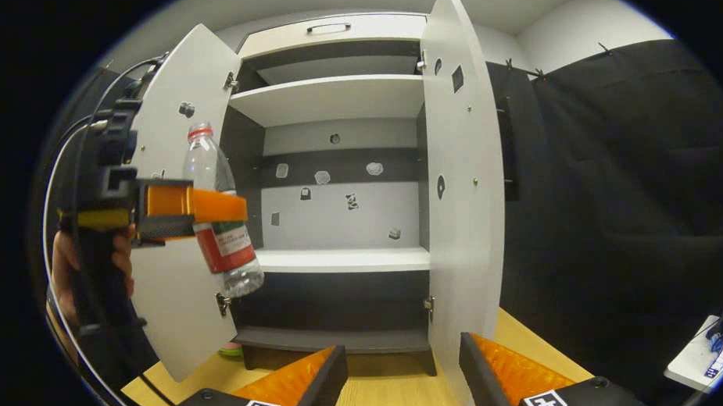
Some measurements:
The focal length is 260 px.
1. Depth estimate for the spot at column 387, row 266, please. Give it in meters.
That's 0.485 meters.
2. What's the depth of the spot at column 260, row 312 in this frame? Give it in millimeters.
Close to 660 millimeters.
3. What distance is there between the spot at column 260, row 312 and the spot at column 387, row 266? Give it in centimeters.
Approximately 47.1 centimeters.
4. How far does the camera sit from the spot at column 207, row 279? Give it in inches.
17.4 inches.
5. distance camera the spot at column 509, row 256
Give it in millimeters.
Maybe 921 millimeters.
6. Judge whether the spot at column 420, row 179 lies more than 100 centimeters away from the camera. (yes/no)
No.
